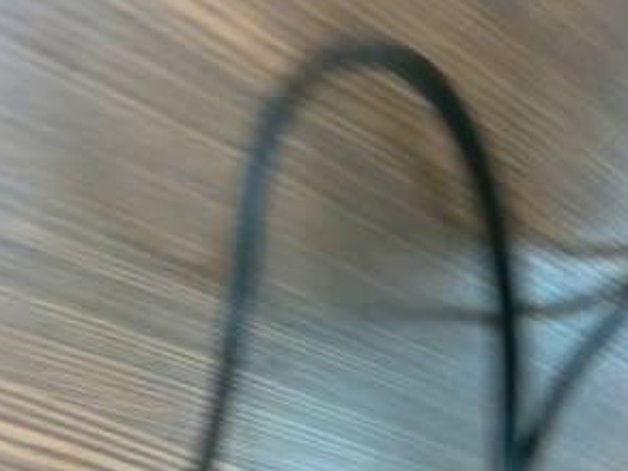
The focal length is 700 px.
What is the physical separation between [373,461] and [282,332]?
0.237 ft

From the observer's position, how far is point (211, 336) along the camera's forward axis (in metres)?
0.222

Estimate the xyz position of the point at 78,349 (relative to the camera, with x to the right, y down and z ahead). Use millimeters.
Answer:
(-73, 36, 214)

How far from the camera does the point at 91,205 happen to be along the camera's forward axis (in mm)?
196

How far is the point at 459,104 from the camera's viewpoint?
8.15 inches

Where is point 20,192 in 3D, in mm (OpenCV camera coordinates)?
(-80, -11, 190)

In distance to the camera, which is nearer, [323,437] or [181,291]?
[181,291]

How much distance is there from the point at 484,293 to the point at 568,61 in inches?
3.08

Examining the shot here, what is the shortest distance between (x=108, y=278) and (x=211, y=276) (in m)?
0.031

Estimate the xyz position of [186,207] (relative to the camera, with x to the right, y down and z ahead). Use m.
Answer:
(-0.037, -0.008, 0.202)

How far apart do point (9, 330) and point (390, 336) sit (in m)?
0.122

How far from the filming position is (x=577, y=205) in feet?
0.757

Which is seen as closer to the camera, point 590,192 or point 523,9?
point 523,9

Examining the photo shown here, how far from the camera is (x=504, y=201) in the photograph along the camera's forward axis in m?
0.224

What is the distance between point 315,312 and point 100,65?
0.099m

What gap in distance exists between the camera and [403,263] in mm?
226

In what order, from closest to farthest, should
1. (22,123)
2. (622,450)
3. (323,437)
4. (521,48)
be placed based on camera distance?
(22,123), (521,48), (323,437), (622,450)

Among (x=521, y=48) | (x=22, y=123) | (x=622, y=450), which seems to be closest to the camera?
(x=22, y=123)

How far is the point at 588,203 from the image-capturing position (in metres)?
0.232

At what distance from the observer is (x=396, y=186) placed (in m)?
0.214

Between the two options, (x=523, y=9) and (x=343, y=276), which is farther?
(x=343, y=276)

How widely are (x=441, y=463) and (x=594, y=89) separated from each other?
149 millimetres

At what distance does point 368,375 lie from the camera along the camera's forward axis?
0.243 meters
